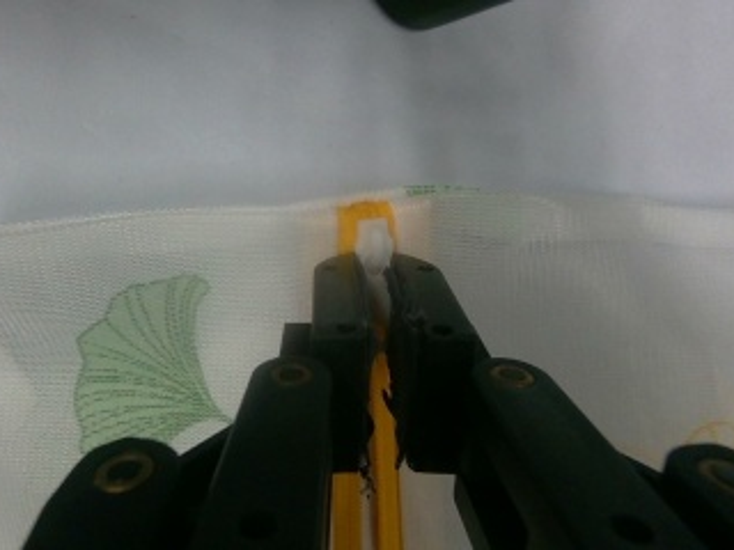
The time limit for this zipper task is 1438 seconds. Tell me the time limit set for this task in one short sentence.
The time limit is 1438 seconds.
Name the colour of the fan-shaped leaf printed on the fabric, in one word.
Green
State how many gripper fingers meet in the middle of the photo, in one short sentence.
Two gripper fingers meet in the middle.
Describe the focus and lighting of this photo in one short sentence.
The photo is a little soft and rather dimly lit.
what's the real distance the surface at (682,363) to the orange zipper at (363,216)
approximately 83 millimeters
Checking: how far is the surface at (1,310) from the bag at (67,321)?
approximately 15 millimeters
